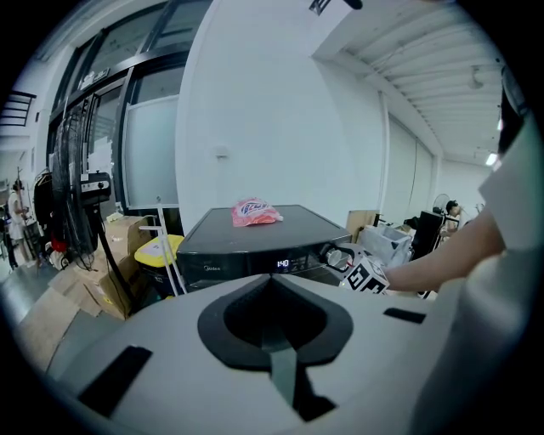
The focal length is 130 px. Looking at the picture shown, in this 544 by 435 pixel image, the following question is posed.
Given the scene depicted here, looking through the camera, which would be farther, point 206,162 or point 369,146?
point 369,146

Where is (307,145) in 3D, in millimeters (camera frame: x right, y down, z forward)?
(329, -610, 1042)

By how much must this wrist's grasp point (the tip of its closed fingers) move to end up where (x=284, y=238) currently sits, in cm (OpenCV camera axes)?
(3.7, 2.5, 29.5)

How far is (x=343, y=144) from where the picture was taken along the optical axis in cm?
110.8

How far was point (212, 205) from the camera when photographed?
3.329ft

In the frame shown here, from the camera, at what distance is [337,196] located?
1.252 meters

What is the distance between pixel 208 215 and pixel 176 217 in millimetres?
946

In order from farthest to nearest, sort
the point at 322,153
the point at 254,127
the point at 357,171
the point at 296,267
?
the point at 357,171
the point at 322,153
the point at 254,127
the point at 296,267

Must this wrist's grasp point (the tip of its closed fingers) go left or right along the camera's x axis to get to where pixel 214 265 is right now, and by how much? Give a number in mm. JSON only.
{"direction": "left", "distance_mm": 163}

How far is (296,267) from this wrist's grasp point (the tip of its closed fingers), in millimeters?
298

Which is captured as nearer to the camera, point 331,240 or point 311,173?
point 331,240

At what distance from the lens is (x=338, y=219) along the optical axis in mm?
1334

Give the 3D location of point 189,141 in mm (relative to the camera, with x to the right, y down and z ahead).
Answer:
(-640, -572, 831)

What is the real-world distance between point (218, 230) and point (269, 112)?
102.2 centimetres

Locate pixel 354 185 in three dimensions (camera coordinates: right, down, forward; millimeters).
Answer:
(932, -316, 1265)

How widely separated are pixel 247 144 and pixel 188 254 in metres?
0.924

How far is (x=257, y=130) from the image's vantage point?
92.4 centimetres

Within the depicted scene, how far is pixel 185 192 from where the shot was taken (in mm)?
928

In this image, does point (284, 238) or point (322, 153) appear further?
point (322, 153)

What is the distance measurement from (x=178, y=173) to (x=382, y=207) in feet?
7.677

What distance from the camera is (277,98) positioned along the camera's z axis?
0.869m

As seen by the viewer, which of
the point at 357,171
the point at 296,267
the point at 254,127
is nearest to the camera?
the point at 296,267

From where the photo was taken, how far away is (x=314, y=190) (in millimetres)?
1176

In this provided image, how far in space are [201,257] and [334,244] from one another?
0.413 meters

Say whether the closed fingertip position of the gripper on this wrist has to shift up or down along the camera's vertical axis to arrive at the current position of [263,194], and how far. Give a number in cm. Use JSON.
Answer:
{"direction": "up", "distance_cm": 22.3}

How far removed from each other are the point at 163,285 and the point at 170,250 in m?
0.407

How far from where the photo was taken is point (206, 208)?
1011 mm
